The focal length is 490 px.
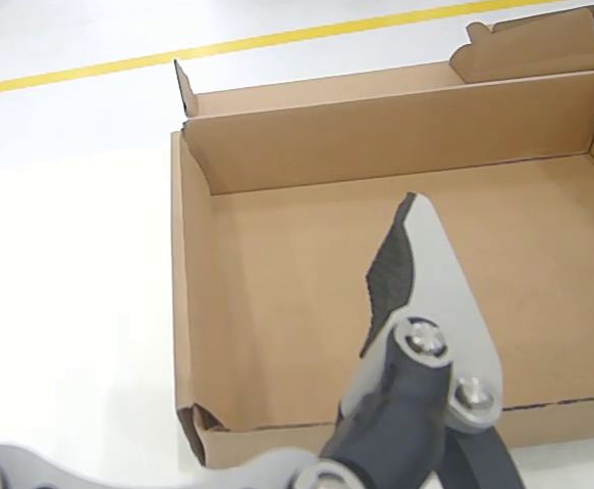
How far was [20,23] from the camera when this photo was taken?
2.214 m

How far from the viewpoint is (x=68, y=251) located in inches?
14.22

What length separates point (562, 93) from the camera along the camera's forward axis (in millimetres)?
404

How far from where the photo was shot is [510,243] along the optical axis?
0.374m

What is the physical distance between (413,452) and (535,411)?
195 millimetres

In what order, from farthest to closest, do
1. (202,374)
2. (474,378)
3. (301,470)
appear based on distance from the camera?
(202,374), (474,378), (301,470)

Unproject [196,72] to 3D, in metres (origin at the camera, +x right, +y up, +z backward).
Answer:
(-0.385, 0.697, -1.914)

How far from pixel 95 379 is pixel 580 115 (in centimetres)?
39.5

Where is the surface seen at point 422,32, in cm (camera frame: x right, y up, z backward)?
(51.0, 85.9, -209.3)

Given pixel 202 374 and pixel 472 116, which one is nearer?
pixel 202 374

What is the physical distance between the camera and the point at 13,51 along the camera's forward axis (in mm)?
2026

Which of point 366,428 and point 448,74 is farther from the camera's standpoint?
point 448,74

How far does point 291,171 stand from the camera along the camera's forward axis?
40.1 centimetres

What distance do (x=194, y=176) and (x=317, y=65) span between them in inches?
67.72

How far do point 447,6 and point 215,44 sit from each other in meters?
1.008

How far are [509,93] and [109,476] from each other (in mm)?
371

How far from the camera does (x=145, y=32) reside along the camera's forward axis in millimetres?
2115

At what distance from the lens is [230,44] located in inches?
80.33

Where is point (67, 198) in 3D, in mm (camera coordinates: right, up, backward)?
(-196, 36, -396)

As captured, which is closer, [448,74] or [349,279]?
[349,279]

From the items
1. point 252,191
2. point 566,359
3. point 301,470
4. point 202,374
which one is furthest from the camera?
point 252,191

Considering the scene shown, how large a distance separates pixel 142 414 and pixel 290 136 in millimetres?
224

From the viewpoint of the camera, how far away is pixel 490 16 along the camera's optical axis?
2.185 metres
